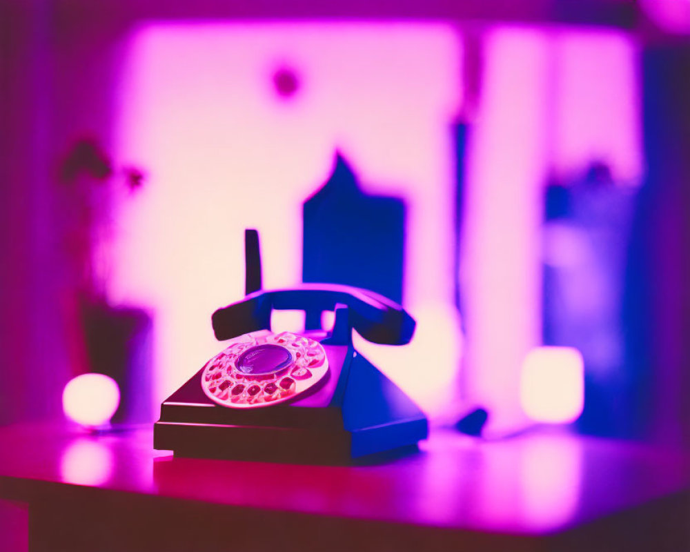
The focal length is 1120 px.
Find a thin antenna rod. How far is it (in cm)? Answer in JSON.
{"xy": [252, 261], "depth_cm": 118.5}
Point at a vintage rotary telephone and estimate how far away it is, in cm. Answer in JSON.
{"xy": [294, 381], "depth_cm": 101.4}
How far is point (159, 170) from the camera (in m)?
1.32
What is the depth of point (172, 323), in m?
1.30
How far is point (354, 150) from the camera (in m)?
1.25
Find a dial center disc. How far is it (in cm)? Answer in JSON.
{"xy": [263, 359], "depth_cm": 105.7}
